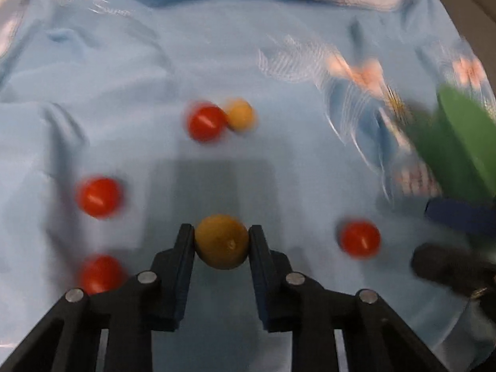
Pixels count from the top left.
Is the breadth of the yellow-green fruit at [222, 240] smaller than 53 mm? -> Yes.
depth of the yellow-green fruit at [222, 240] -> Roughly 104 mm.
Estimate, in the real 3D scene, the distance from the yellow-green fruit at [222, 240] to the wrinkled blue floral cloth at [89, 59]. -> Roughly 226 mm.
